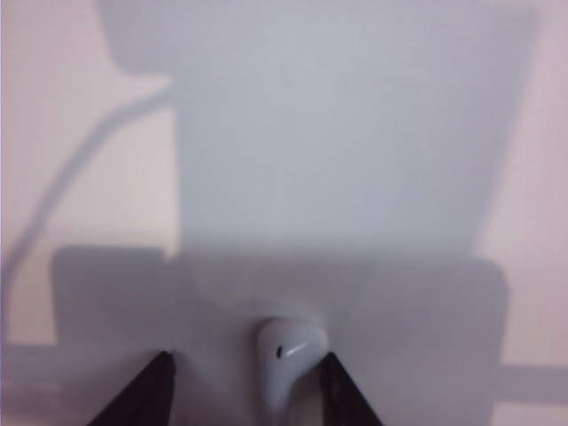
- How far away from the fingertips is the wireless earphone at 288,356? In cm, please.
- 0.9 cm
